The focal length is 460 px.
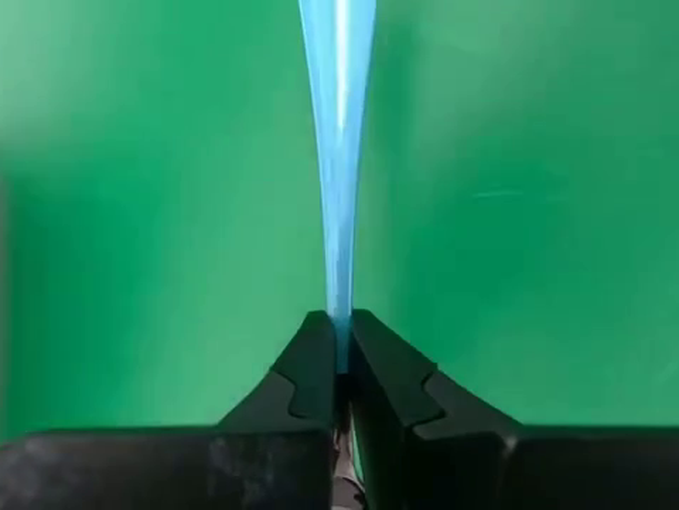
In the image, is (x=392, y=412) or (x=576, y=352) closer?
(x=392, y=412)

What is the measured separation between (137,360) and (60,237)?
2.44 inches

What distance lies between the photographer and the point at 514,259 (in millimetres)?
149

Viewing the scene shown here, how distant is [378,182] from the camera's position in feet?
0.51

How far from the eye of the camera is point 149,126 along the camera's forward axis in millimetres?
169

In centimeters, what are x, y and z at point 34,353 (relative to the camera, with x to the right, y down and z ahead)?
(-13.9, 4.5, 19.6)

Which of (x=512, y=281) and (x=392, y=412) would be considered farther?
(x=512, y=281)

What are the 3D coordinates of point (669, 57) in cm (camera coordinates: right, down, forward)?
(9.0, -5.4, 13.4)

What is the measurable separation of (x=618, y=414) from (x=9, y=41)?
0.864 ft

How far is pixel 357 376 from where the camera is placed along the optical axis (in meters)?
0.09

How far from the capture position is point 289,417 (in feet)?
0.20

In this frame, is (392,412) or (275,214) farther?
(275,214)

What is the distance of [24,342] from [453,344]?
186 millimetres

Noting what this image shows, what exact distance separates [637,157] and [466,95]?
5.1 cm

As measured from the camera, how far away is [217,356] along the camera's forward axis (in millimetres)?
175

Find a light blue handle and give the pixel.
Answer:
(338,128)

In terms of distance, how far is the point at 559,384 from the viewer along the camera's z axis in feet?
0.49

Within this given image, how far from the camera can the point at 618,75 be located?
0.14 meters
